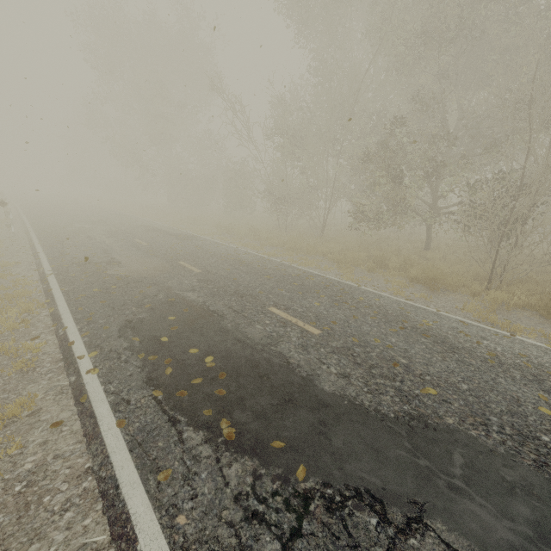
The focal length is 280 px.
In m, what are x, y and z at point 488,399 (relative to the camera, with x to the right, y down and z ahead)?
(3.02, 1.75, 3.90)

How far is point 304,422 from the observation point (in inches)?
133

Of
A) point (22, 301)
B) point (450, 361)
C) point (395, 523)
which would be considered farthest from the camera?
point (22, 301)

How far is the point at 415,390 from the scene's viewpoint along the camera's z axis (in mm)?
3990

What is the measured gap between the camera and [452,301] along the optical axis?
833 centimetres

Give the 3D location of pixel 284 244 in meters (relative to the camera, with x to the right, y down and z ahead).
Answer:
(0.49, -1.71, 14.99)

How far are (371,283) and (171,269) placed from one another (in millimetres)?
6816

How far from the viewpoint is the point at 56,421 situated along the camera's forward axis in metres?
3.43

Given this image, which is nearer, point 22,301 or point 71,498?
point 71,498

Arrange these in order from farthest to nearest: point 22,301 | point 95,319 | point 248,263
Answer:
point 248,263
point 22,301
point 95,319

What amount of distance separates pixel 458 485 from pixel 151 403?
3585 millimetres

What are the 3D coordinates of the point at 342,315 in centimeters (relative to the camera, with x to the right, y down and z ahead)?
(153, 92, 633)

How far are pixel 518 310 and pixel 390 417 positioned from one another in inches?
282

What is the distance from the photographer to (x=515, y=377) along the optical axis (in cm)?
444

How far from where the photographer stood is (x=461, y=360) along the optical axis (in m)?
4.82

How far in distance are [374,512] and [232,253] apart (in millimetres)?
10322

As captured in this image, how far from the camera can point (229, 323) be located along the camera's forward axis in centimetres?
570

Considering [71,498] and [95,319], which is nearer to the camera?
[71,498]

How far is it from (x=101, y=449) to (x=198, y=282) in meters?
5.20

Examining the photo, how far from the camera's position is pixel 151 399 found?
12.1 feet

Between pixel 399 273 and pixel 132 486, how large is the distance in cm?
1034

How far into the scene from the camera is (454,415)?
11.7 feet

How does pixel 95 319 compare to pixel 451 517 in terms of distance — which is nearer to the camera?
pixel 451 517
